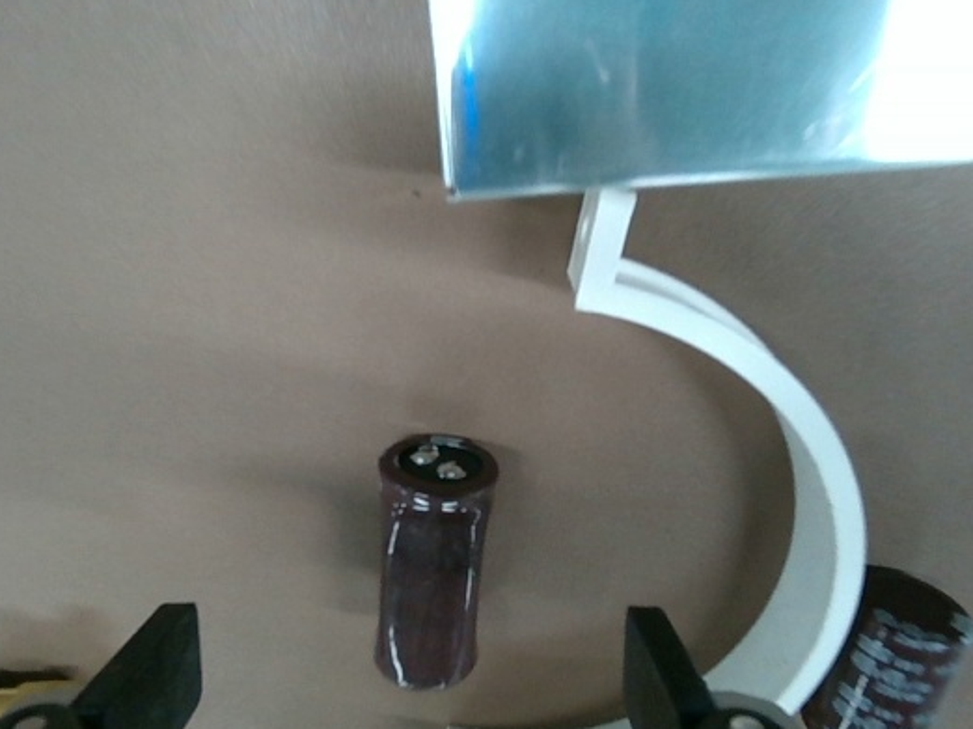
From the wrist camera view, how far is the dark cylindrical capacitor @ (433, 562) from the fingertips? 20 mm
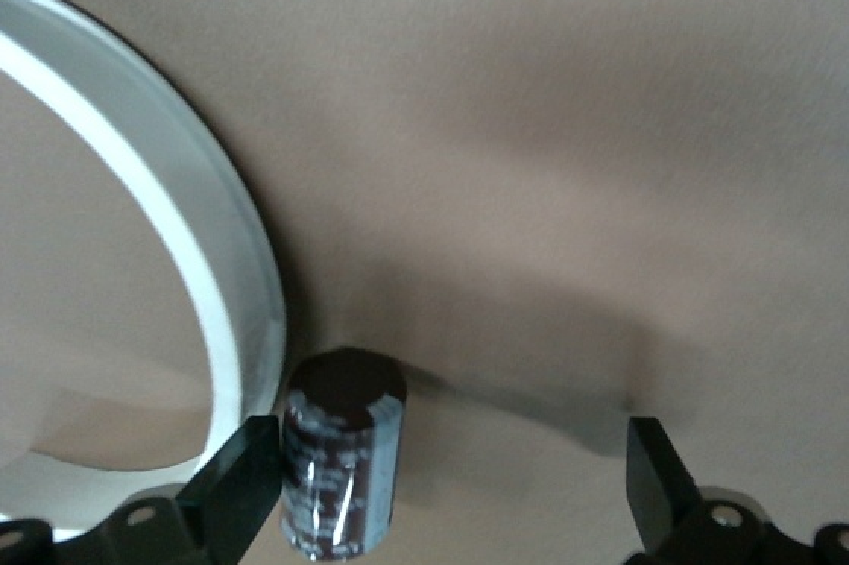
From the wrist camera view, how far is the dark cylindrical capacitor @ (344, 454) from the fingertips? 38 mm
